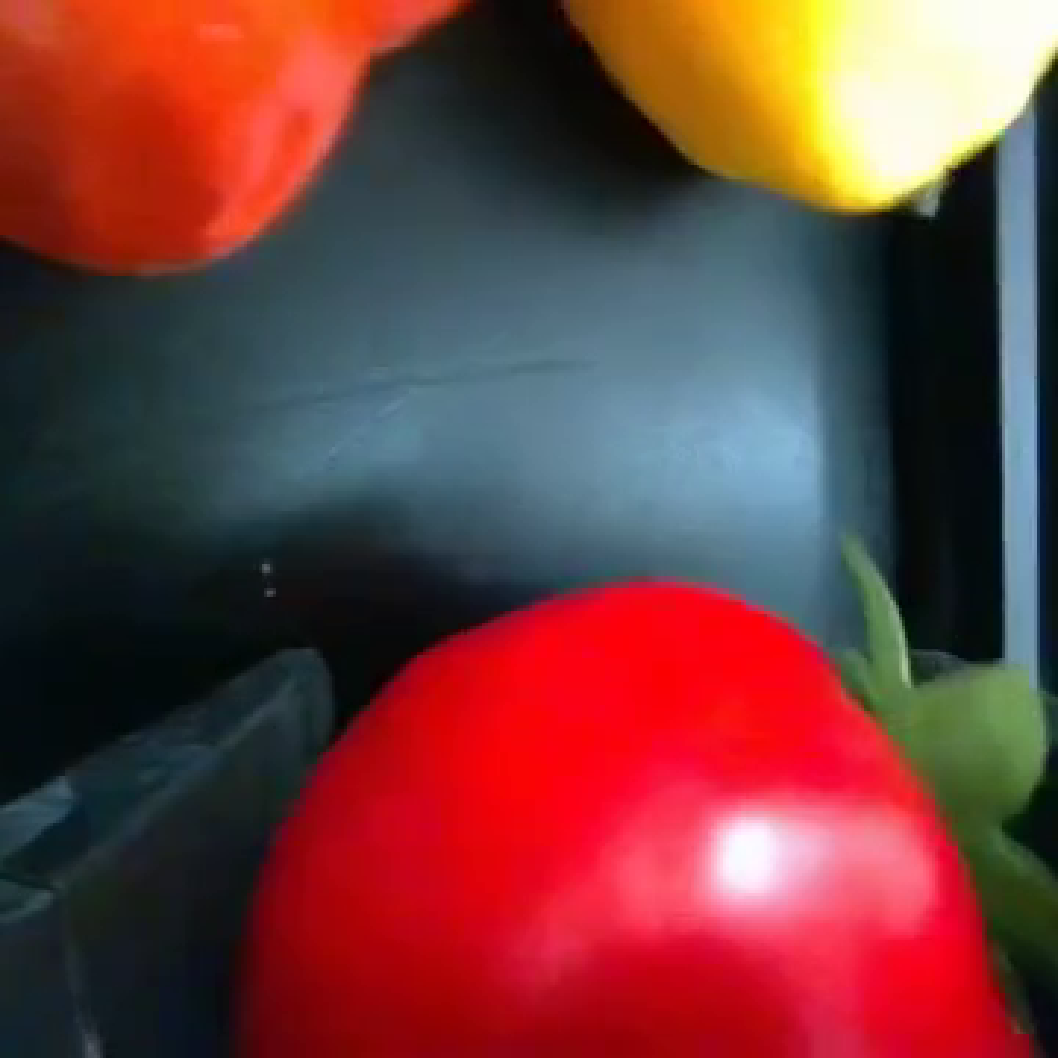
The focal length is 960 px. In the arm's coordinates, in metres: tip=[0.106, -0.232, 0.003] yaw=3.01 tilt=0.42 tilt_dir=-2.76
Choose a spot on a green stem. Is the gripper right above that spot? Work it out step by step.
Green stem: pixel (977, 747)
Spot straight below the gripper: (621, 693)
Offset right in the picture ≈ 0.016 m
Offset up in the picture ≈ 0.004 m
Picture right, in the arm's axes = (cos(yaw), sin(yaw)) = (cos(3.01), sin(3.01)) = (-0.991, 0.131)
Picture up, in the arm's axes = (-sin(yaw), cos(yaw)) = (-0.131, -0.991)
Move = offset right × picture right + offset up × picture up = 0.016 × (-0.991, 0.131) + 0.004 × (-0.131, -0.991) = (-0.016, -0.002) m
Goal = tip + move = (0.106, -0.232) + (-0.016, -0.002) = (0.090, -0.234) m
Length of the move = √((-0.016)² + (-0.002)²) = 0.016 m
Lined up (within 0.02 m)? 0.016 < 0.02, so yes
